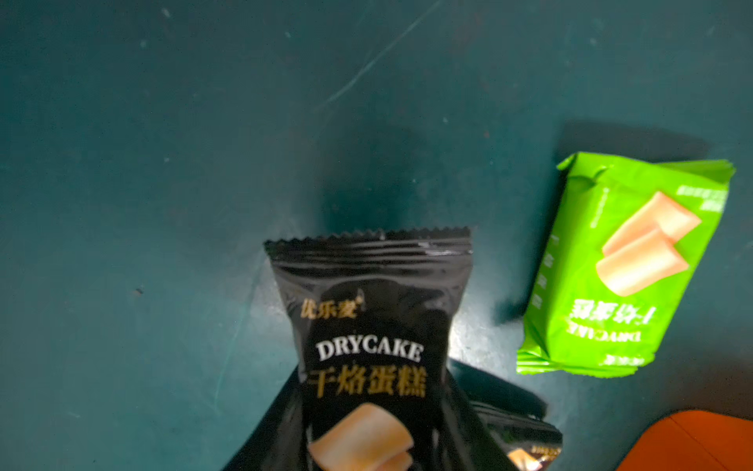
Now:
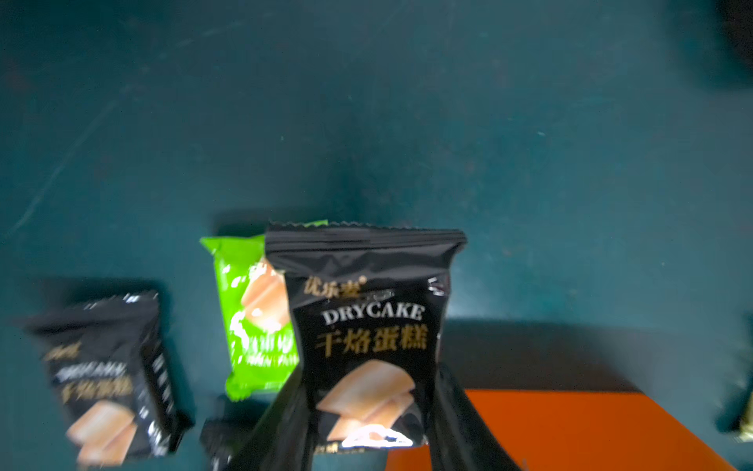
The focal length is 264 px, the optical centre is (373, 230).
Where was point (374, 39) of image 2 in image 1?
out of view
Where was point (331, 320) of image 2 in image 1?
moved
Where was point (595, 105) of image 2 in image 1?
out of view
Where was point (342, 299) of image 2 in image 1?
moved
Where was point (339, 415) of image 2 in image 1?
moved
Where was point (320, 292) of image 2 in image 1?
moved
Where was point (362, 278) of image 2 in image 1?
moved
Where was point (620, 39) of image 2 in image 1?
out of view
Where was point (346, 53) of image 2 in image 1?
out of view
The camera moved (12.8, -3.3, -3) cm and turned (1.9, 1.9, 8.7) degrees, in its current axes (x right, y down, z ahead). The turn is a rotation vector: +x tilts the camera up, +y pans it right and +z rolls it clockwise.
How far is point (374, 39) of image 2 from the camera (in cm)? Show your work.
In image 1: out of view, so can't triangulate
Depth by eye ≈ 10.5 cm
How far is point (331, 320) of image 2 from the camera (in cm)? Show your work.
In image 1: it moved, so can't triangulate
Depth by eye ≈ 6.8 cm
